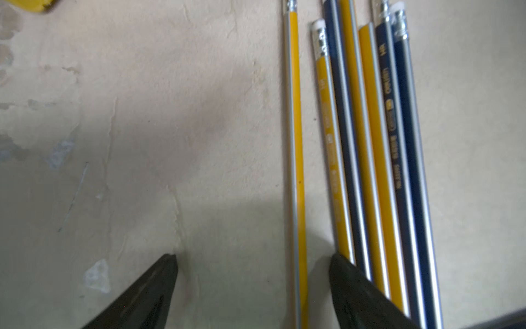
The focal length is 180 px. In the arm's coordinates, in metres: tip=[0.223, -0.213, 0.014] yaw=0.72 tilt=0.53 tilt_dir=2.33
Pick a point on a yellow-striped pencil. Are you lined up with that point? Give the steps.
Yellow-striped pencil: at (326, 87)
Going straight down, the gripper lands at: (256, 264)
Gap right in the image ~ 0.036 m
Gap up in the image ~ 0.085 m
Image right, in the arm's axes = (cos(yaw), sin(yaw)) = (cos(0.72), sin(0.72)) = (0.752, 0.659)
Image up, in the arm's axes = (-sin(yaw), cos(yaw)) = (-0.659, 0.752)
Move = gap right * image right + gap up * image up = 0.036 * (0.752, 0.659) + 0.085 * (-0.659, 0.752) = (-0.029, 0.088) m
Goal = tip + move = (0.223, -0.213) + (-0.029, 0.088) = (0.194, -0.125) m
Length of the move = sqrt((-0.029)**2 + 0.088**2) = 0.093 m
Lined up (within 0.02 m)? 0.093 >= 0.02, so no
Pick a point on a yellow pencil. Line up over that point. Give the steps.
Yellow pencil: at (291, 14)
Going straight down, the gripper lands at: (256, 264)
Gap right in the image ~ 0.019 m
Gap up in the image ~ 0.122 m
Image right, in the arm's axes = (cos(yaw), sin(yaw)) = (cos(0.72), sin(0.72)) = (0.752, 0.659)
Image up, in the arm's axes = (-sin(yaw), cos(yaw)) = (-0.659, 0.752)
Move = gap right * image right + gap up * image up = 0.019 * (0.752, 0.659) + 0.122 * (-0.659, 0.752) = (-0.066, 0.104) m
Goal = tip + move = (0.223, -0.213) + (-0.066, 0.104) = (0.157, -0.109) m
Length of the move = sqrt((-0.066)**2 + 0.104**2) = 0.123 m
Already lined up (within 0.02 m)? 0.123 >= 0.02, so no
